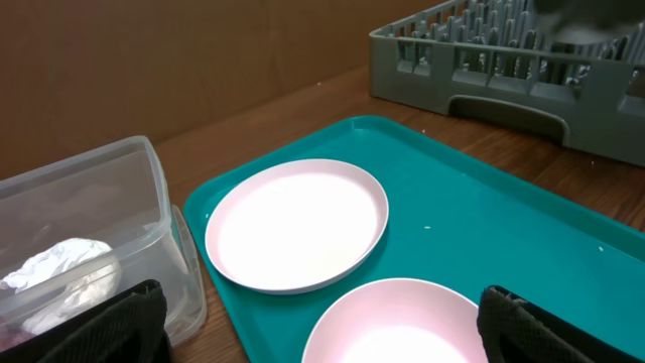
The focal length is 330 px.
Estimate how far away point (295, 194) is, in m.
0.38
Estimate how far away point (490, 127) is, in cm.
45.2
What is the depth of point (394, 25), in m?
0.58
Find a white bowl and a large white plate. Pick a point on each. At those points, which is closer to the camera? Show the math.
White bowl: pixel (401, 321), depth ≈ 22.7 cm
Large white plate: pixel (298, 221), depth ≈ 34.8 cm
Depths: 22.7 < 34.8
Closer to the camera: white bowl
